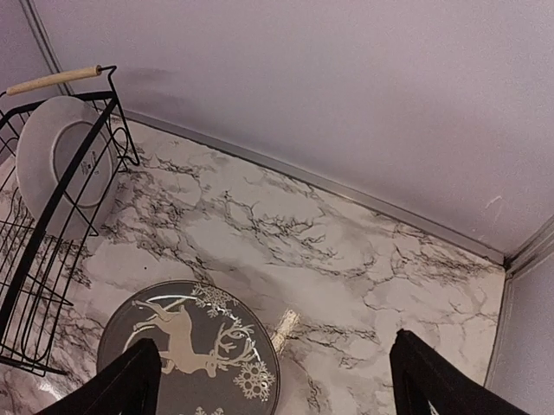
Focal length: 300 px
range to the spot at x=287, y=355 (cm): 32
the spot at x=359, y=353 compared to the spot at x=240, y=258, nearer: spot at x=359, y=353
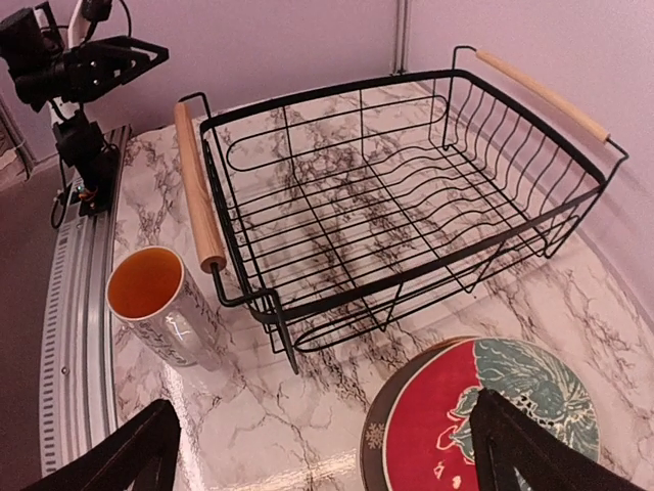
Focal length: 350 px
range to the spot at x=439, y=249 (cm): 46
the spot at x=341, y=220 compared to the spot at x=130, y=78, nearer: spot at x=130, y=78
